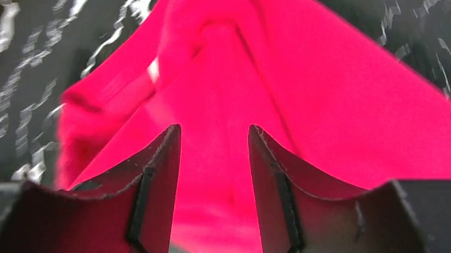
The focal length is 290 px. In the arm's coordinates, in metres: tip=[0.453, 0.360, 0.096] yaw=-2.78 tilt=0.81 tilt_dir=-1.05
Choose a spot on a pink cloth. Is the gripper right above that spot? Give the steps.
Pink cloth: pixel (249, 52)
Spot straight below the gripper: (231, 112)
Gap right in the picture ≈ 0.013 m
Gap up in the picture ≈ 0.044 m
Picture right, in the arm's axes = (cos(yaw), sin(yaw)) = (cos(-2.78), sin(-2.78)) = (-0.935, -0.354)
Picture up, in the arm's axes = (-sin(yaw), cos(yaw)) = (0.354, -0.935)
Move = gap right · picture right + gap up · picture up = 0.013 · (-0.935, -0.354) + 0.044 · (0.354, -0.935) = (0.003, -0.046) m
Goal = tip + move = (0.453, 0.360) + (0.003, -0.046) = (0.456, 0.314) m
Distance to move = √(0.003² + (-0.046)²) = 0.046 m
Lined up (within 0.02 m)? 0.046 ≥ 0.02, so no
